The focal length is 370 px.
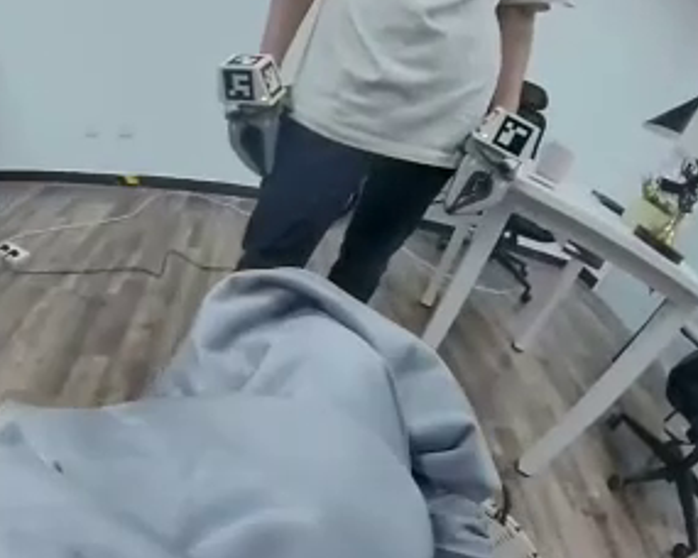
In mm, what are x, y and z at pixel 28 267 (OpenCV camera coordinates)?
(-1320, -100, 1205)

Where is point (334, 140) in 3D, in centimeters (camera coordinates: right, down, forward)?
(-2.0, -23.4, 62.2)

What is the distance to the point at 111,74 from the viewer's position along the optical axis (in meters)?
1.73

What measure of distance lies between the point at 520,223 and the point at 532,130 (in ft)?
5.51

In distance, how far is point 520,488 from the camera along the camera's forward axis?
1.04 meters

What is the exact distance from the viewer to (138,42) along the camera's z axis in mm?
1688

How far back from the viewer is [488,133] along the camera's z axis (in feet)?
2.03

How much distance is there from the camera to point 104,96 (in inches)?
70.08

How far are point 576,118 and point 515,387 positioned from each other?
1767 millimetres

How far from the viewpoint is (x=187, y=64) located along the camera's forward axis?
1821 mm

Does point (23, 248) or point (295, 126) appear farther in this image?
point (23, 248)

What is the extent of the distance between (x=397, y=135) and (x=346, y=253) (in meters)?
0.35

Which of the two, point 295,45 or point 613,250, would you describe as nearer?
point 295,45

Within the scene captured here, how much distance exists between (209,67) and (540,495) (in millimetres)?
2453

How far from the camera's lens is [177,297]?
1314 millimetres

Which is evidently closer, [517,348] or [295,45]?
[295,45]

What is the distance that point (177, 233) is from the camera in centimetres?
171.5

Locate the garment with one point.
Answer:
(228, 515)
